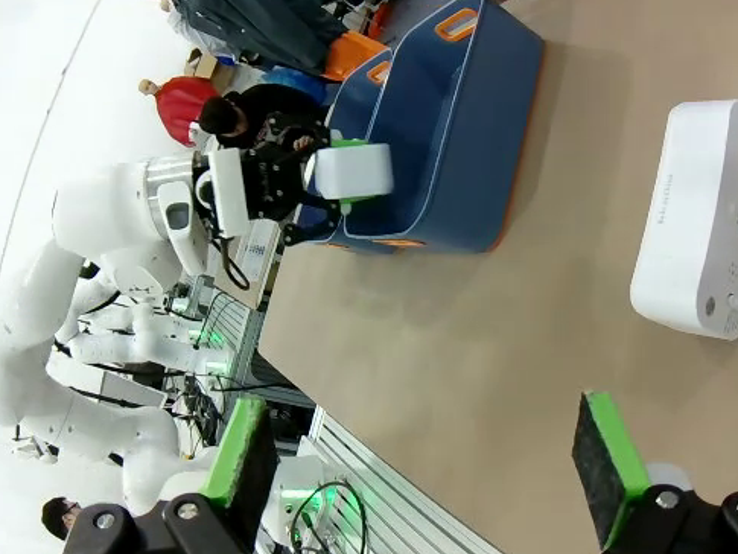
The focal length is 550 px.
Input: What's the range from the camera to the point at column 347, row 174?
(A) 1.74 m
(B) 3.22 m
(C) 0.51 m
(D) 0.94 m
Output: (C)
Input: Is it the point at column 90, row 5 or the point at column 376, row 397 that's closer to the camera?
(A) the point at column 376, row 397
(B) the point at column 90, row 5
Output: (A)
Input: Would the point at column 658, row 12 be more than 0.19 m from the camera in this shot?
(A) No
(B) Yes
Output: (B)
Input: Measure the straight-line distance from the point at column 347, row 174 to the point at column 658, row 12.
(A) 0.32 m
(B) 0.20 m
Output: (A)
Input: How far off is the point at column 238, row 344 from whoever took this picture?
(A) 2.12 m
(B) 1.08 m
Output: (A)
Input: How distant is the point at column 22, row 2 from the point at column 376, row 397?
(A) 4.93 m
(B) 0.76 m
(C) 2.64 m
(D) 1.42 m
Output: (A)
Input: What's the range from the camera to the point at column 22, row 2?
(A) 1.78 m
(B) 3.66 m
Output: (B)
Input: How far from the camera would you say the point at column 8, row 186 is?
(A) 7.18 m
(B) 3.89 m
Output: (B)
